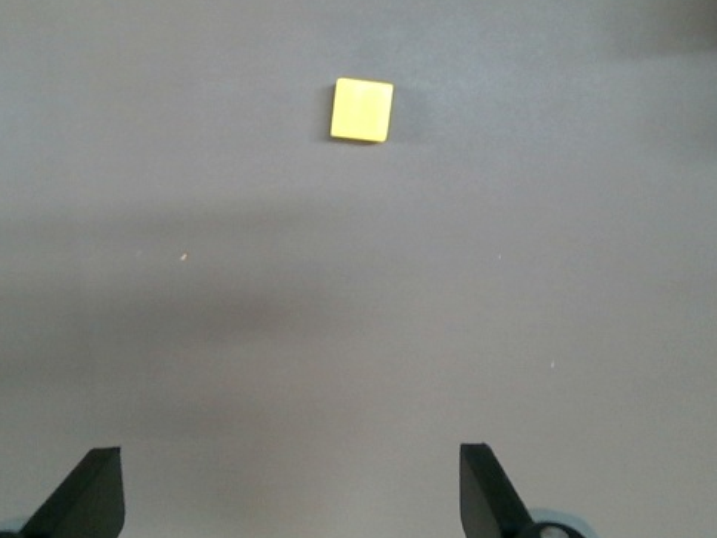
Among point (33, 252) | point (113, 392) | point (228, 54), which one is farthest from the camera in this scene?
point (113, 392)

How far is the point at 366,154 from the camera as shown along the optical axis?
1.786 ft

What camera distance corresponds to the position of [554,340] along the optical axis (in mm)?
593

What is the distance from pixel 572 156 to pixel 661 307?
0.180 m

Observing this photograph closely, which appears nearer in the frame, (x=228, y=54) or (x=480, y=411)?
(x=228, y=54)

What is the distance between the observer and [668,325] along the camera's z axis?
0.593m

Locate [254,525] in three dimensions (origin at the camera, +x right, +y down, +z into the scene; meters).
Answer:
(-0.115, 0.281, 0.632)

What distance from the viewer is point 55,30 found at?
0.508 metres

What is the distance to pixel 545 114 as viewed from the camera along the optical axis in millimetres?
541

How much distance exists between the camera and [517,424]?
2.012 ft

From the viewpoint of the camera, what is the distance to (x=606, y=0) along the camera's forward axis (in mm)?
519

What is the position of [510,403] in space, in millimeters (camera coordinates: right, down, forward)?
(157, 139, 608)

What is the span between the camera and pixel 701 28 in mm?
527

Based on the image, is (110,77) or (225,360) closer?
(110,77)

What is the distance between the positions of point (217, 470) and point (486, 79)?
48.4cm

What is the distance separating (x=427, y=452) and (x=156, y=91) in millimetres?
457

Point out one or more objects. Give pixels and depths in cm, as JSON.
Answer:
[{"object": "block", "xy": [363, 110], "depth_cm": 51.5}]

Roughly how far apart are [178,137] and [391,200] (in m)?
0.213
